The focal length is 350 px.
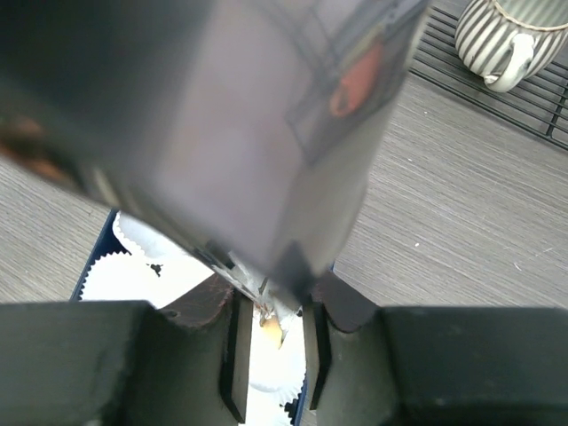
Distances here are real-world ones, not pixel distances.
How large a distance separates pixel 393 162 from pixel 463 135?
8.7cm

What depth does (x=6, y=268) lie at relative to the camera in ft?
1.041

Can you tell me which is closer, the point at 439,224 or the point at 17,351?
the point at 17,351

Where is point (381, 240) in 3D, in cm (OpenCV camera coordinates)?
(9.1, 2.6, 33.0)

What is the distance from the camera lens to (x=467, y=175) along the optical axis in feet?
1.163

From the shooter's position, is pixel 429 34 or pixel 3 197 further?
pixel 429 34

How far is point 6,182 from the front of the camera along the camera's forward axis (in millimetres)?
346

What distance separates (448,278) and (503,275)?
0.173 feet

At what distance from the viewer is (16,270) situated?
31.7 cm

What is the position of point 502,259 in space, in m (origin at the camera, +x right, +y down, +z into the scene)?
(0.205, 0.044, 0.325)

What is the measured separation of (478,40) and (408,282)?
0.245 metres

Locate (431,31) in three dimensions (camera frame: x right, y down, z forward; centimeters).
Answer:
(17.6, -21.8, 41.5)

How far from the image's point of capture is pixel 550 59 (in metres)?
0.330

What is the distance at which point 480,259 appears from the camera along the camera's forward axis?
325 millimetres

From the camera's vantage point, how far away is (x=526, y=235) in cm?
33.4

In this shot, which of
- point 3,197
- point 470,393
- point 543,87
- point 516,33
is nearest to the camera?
point 470,393

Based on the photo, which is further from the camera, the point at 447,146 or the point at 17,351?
the point at 447,146

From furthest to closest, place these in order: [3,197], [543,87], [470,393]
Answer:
[543,87] > [3,197] > [470,393]

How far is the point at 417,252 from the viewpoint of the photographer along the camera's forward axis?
0.327 m

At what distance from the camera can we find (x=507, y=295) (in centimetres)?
31.4

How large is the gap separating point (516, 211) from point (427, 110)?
139 millimetres

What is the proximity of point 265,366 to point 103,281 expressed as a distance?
0.141 metres

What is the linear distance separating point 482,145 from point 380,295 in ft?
0.654
